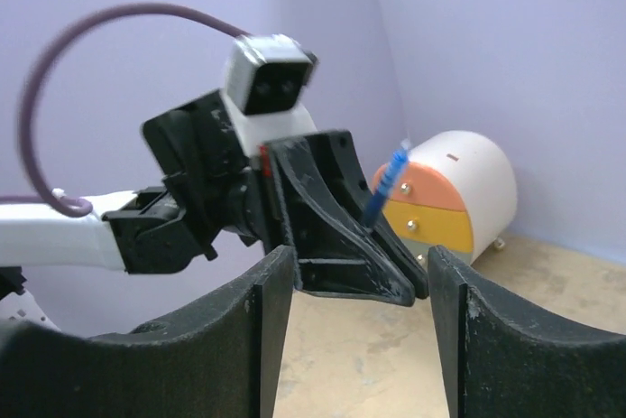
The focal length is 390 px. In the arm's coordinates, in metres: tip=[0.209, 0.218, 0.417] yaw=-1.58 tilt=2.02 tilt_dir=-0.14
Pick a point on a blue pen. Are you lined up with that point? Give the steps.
Blue pen: pixel (395, 166)
Going straight down, the gripper lands: below the image
Gap right in the image ≈ 0.020 m
Gap up in the image ≈ 0.060 m
Image right, in the arm's axes = (cos(yaw), sin(yaw)) = (cos(-1.58), sin(-1.58)) = (-0.009, -1.000)
Image up, in the arm's axes = (-sin(yaw), cos(yaw)) = (1.000, -0.009)
Move = gap right · image right + gap up · image up = 0.020 · (-0.009, -1.000) + 0.060 · (1.000, -0.009) = (0.060, -0.021) m
New position = tip + move = (0.209, 0.218) + (0.060, -0.021) = (0.269, 0.197) m
Length of the move = √(0.060² + (-0.021)²) = 0.064 m
Lined up (within 0.02 m)? 0.064 ≥ 0.02, so no
